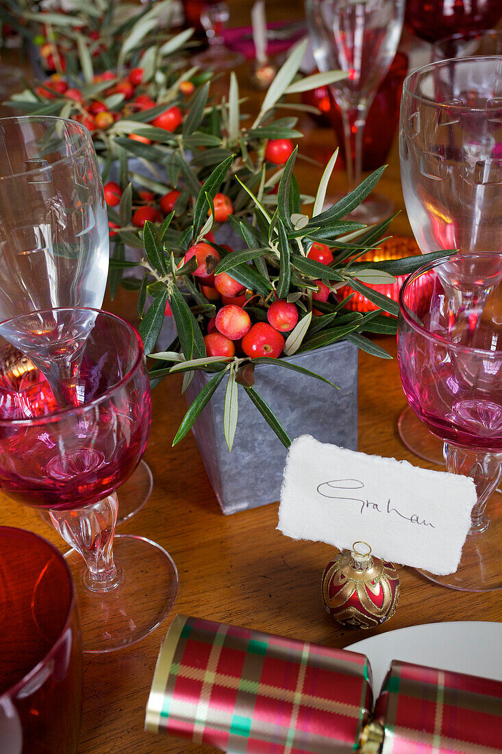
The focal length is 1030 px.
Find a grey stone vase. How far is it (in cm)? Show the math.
Location: (291, 410)
Opposite edges: (209, 476), (357, 351)
Span in the image = √((357 - 209)² + (476 - 351)²) = 194 px
Real span ≈ 9.2 cm
Depth = focal length × real span / span in the image = 1030 × 9.2 / 194 = 48.8 cm
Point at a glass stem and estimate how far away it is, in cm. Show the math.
Location: (92, 541)
Opposite edges: (83, 507), (107, 591)
Span in the image = √((107 - 83)² + (591 - 507)²) = 87 px
Real span ≈ 3.9 cm
Depth = focal length × real span / span in the image = 1030 × 3.9 / 87 = 46.2 cm
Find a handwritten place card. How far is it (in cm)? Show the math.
Location: (375, 505)
Opposite edges: (283, 480), (467, 529)
Span in the image = √((467 - 283)² + (529 - 480)²) = 190 px
Real span ≈ 7.8 cm
Depth = focal length × real span / span in the image = 1030 × 7.8 / 190 = 42.3 cm
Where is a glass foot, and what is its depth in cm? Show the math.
Location: (128, 596)
Opposite edges: (84, 650), (159, 547)
Span in the image = √((159 - 84)² + (650 - 547)²) = 127 px
Real span ≈ 5.9 cm
Depth = focal length × real span / span in the image = 1030 × 5.9 / 127 = 47.9 cm
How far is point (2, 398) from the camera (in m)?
0.47
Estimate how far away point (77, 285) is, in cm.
47.7
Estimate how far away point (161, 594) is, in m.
0.47
